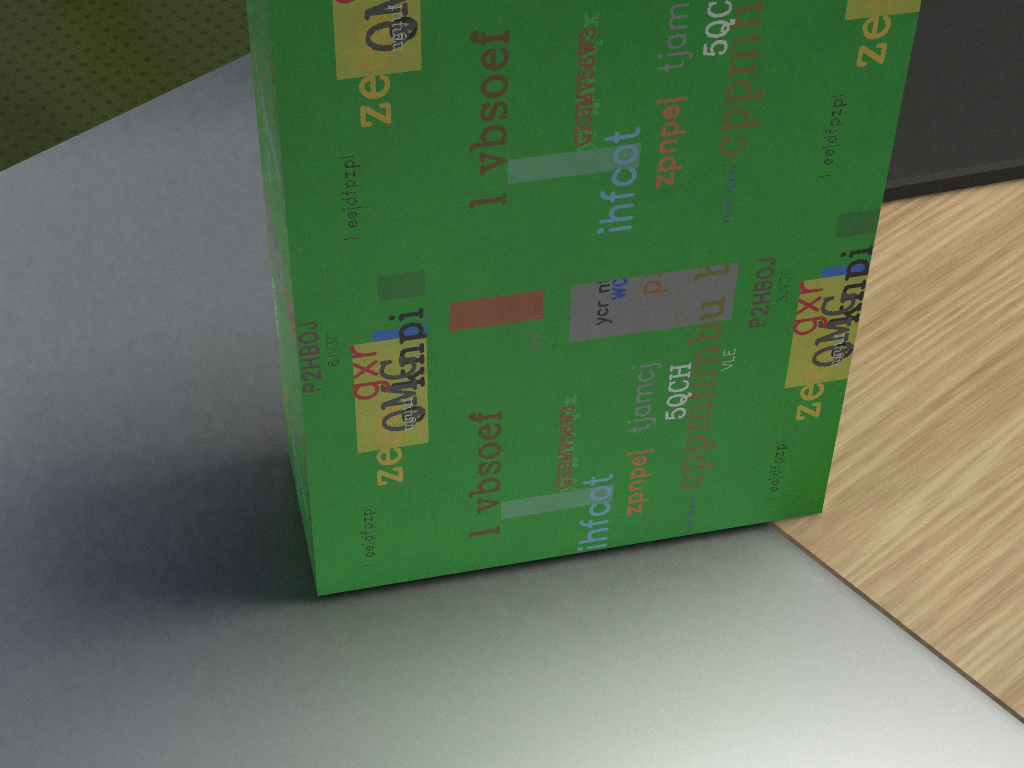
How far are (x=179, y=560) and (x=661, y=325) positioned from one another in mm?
165

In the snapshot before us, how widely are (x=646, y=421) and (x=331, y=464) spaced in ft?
0.292

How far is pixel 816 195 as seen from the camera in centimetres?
48.8

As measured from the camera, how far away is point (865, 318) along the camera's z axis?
644 mm

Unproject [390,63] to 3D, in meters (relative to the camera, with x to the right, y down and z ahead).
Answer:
(-0.028, -0.073, 0.430)

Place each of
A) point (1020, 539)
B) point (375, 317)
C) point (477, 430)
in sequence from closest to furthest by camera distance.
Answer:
point (375, 317) < point (477, 430) < point (1020, 539)

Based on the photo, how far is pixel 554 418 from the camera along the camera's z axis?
20.59 inches

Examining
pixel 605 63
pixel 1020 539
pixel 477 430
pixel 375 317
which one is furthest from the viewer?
pixel 1020 539

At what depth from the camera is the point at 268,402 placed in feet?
2.012

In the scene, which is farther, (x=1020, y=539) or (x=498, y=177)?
(x=1020, y=539)

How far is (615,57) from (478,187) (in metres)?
0.046

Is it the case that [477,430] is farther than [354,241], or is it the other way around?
[477,430]

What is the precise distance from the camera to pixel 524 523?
21.67 inches

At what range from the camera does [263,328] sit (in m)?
0.639

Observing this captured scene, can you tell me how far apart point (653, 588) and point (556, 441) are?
0.061 metres

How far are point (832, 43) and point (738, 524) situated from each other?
17.1 cm

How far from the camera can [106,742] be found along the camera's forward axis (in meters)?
0.517

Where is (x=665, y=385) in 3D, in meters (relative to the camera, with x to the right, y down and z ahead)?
(0.042, 0.000, 0.524)

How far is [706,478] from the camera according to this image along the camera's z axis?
55.5cm

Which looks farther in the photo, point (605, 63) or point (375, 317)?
point (375, 317)

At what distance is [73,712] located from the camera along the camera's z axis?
0.524 metres

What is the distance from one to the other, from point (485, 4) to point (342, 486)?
6.08 inches

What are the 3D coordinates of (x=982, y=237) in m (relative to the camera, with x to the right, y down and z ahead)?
(0.168, -0.052, 0.676)
